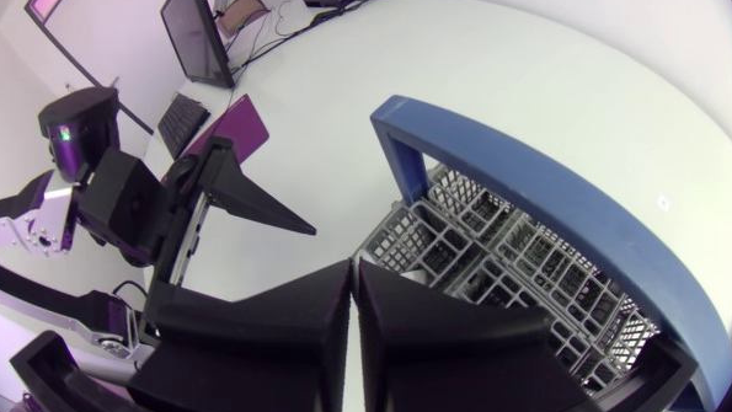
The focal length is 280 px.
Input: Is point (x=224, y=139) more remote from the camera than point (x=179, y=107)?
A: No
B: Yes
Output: A: No
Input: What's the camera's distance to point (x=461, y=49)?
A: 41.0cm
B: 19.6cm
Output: A: 41.0cm
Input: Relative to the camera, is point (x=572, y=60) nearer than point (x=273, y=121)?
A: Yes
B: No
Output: A: Yes
